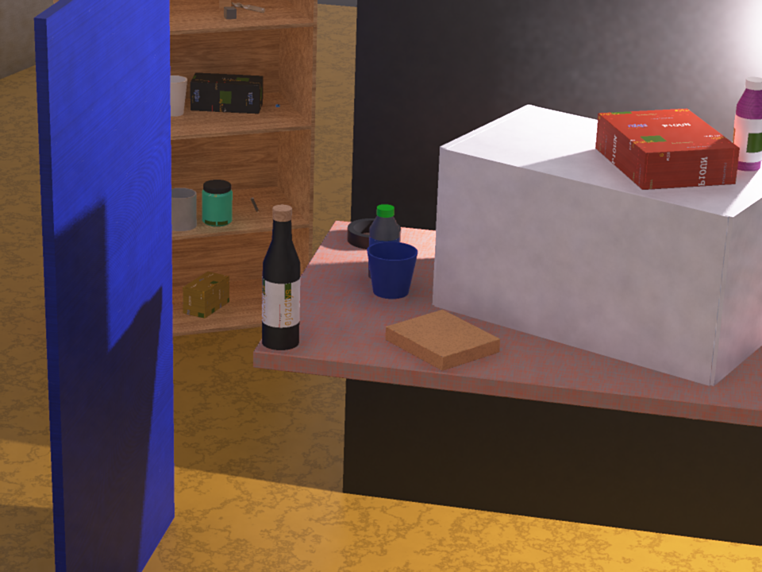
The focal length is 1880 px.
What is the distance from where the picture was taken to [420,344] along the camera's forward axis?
2.99m

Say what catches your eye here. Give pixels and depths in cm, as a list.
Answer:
- box (442, 339): 300.6 cm

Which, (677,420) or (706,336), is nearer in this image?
(706,336)

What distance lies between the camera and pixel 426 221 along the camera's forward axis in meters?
3.73

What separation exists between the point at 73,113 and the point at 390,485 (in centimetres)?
129.2

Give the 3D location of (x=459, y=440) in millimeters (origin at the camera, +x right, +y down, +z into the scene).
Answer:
(163, 319, 3895)

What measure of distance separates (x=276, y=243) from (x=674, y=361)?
65.2 centimetres

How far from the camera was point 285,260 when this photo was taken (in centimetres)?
295.2

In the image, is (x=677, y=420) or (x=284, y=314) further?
(x=677, y=420)

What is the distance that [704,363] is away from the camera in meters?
2.93

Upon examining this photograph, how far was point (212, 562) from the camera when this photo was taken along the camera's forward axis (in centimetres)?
372.1

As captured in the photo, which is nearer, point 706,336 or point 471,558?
point 706,336

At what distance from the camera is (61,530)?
318.9 cm

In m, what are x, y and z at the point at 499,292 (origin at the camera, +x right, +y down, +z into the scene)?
(0.196, 0.011, 3.105)

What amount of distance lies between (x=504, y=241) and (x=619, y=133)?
0.841ft

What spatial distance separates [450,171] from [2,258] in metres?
2.35

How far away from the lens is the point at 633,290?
116.59 inches

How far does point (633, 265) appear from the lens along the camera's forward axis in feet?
9.67
